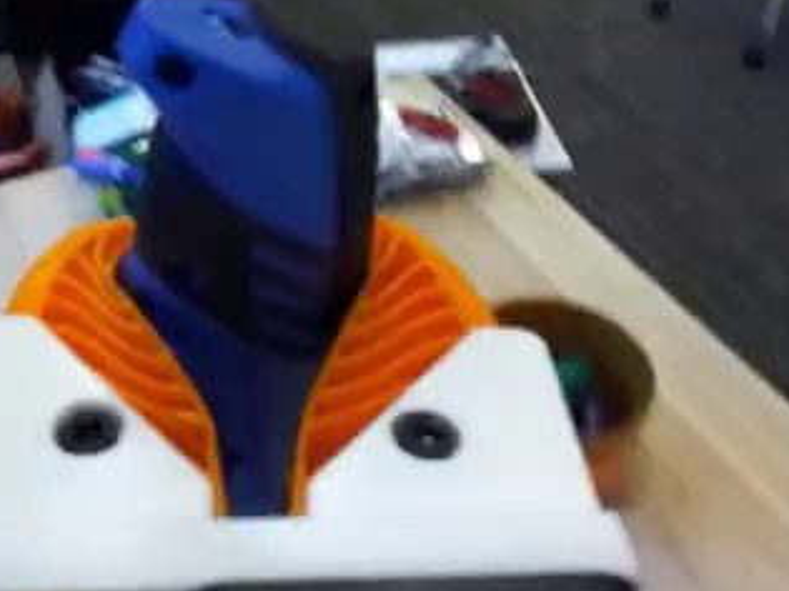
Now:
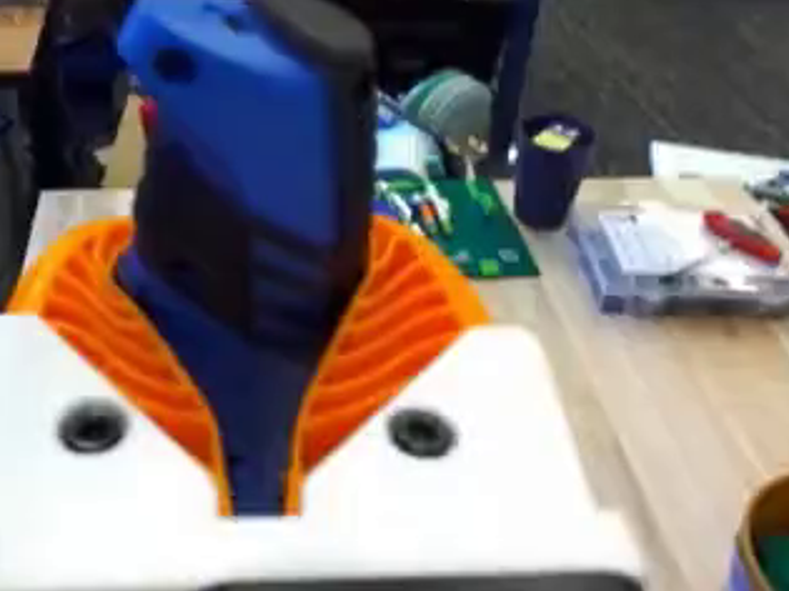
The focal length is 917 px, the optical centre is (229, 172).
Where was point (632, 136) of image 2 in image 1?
[348, 41]
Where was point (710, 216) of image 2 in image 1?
[403, 113]
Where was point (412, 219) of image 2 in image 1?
hidden
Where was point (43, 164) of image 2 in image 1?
out of view
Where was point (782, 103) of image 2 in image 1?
out of view
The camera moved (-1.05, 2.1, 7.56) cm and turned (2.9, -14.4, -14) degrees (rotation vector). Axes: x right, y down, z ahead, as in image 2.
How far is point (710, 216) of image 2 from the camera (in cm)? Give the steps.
Same point in image 1: (403, 113)
Lens distortion: small
With the camera's turn undone = (403, 113) rotated by (-2.9, 14.4, 14) degrees = (661, 234)
Parallax in x = 661 - 710 = -49 px
Pixels from centre = 661 - 229 = 432 px
Depth = (focal length * move right - pixels from centre * move ahead) / parallax = (917 * (-1.05) - 432 * 7.56) / (-49) = (-962.85 - 3265.92) / (-49) = -4228.77 / (-49) = 86.3 cm
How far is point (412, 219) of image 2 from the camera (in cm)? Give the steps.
Same point in image 1: hidden, so can't triangulate
Depth ≈ 93.6 cm
